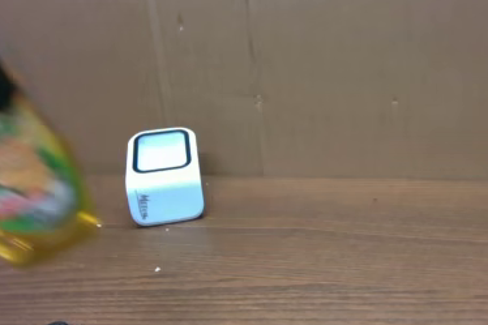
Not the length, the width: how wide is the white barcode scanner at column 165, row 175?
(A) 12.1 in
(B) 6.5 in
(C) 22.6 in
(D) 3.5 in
(D)
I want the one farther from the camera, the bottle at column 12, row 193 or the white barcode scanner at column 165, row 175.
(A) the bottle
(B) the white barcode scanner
(B)
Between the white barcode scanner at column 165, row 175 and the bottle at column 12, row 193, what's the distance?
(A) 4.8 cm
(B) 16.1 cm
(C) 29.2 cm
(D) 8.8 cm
(C)
